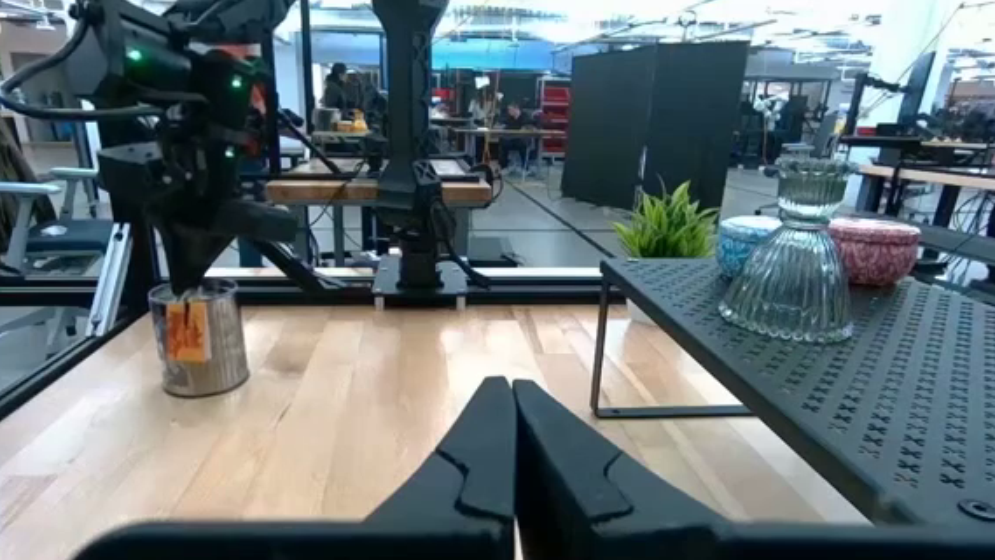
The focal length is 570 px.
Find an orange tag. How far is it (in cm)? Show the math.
Position in the image: (189, 345)
Edges: (187, 303), (187, 361)
Size in the image = 361 - 303 = 58 px
Real size ≈ 5.3 cm
Distance = focal length × real size / size in the image = 570 × 5.3 / 58 = 52.1 cm
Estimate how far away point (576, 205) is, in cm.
470.3
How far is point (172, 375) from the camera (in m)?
0.513
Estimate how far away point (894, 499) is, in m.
0.173
